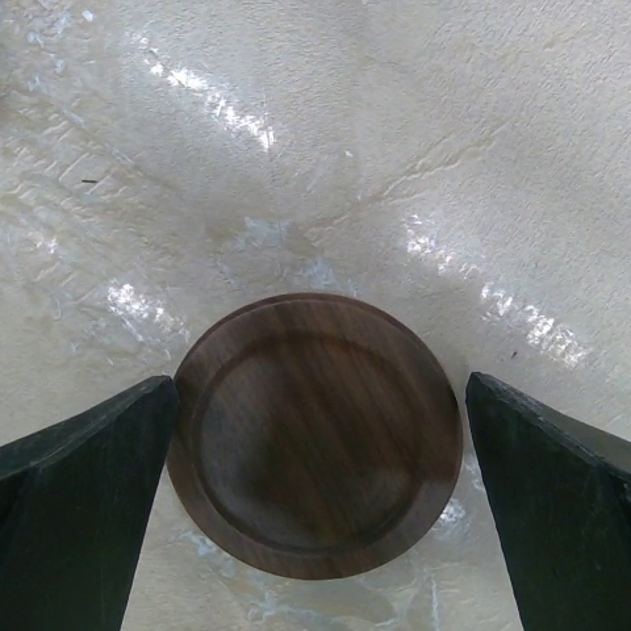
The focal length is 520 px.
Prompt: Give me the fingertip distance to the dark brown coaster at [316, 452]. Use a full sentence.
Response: Right now, the dark brown coaster at [316, 452] is 2.0 centimeters from the gripper tips.

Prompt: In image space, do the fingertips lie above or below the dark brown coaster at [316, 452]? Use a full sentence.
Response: The fingertips appear above the dark brown coaster at [316, 452] in the camera image.

